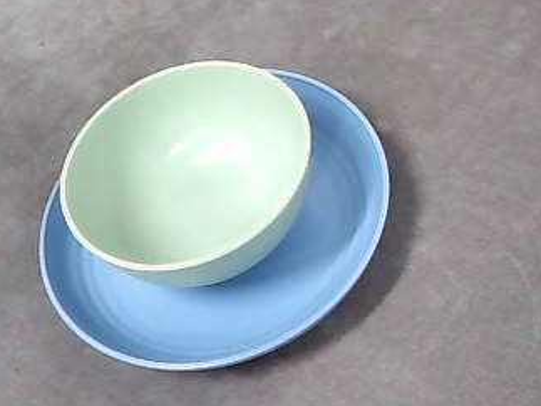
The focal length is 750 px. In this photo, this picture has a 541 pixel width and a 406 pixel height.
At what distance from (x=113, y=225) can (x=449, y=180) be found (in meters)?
0.18

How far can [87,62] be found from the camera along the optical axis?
0.54 meters

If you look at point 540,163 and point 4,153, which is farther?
point 4,153

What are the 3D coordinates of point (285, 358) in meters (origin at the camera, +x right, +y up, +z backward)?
(0.008, -0.078, -0.375)

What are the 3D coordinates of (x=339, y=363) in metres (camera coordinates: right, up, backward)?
(0.034, -0.079, -0.367)

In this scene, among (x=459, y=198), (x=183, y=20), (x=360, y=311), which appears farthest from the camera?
(x=183, y=20)

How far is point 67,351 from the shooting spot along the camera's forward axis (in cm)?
40.7

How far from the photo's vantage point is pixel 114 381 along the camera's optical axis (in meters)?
0.39

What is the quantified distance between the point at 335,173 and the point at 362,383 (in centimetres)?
12.0

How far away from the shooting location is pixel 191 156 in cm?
44.8

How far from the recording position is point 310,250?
0.40 m

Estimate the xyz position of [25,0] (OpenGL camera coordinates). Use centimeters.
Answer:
(-19.1, 15.7, -60.0)

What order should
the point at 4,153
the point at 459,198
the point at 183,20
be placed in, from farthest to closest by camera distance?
the point at 183,20
the point at 4,153
the point at 459,198

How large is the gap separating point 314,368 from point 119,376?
10.5cm

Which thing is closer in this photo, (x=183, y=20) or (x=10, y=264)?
(x=10, y=264)

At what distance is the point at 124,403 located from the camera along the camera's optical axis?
0.38 meters

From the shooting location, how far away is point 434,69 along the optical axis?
18.34 inches

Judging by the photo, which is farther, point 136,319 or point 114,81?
point 114,81

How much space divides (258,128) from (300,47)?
0.10m

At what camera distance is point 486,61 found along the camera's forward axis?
0.46m

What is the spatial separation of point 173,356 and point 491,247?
0.556 feet

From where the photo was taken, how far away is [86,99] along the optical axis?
20.52 inches

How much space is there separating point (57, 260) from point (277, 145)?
0.454ft
